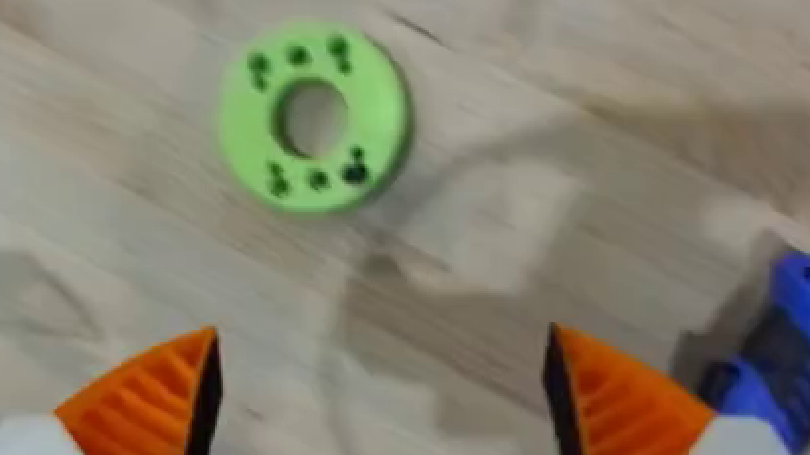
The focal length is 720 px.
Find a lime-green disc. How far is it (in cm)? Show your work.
Pixel: (311, 52)
Edge pixels: (315, 22), (315, 212)
Apparent size = 212 - 22 = 190 px
Physical size ≈ 8.5 cm
Distance = focal length · physical size / apparent size = 720 · 8.5 / 190 = 32.2 cm
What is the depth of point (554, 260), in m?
0.344
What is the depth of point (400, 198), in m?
0.351
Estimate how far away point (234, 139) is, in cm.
34.2
